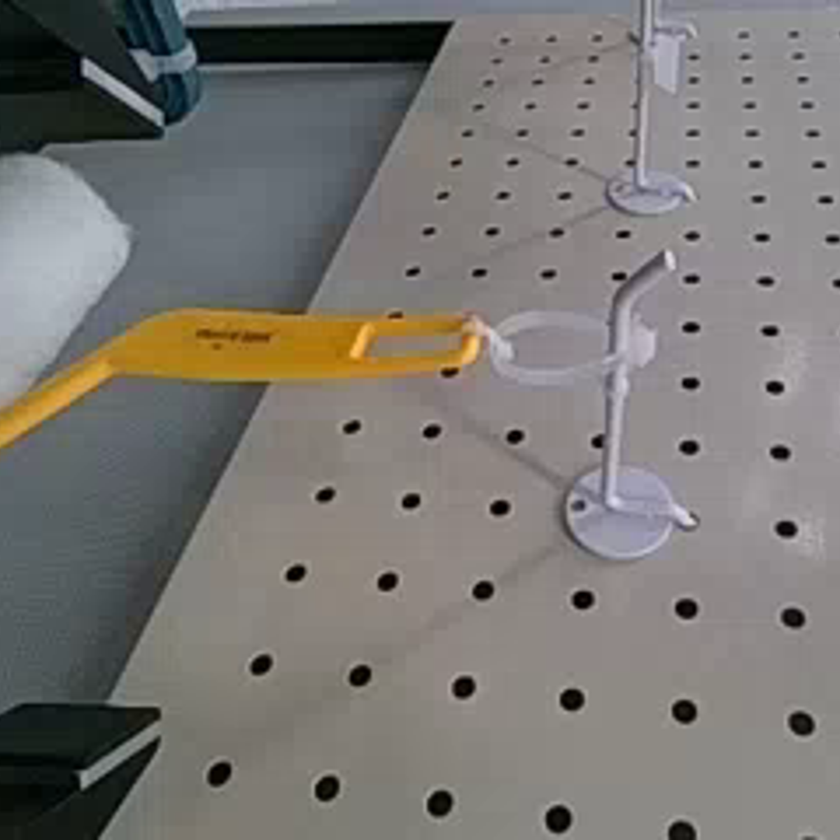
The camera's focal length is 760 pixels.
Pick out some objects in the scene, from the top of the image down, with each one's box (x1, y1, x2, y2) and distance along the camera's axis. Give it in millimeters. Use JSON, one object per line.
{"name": "white metal hook", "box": [606, 0, 696, 217], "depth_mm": 343}
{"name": "white metal hook", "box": [476, 252, 700, 560], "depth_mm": 229}

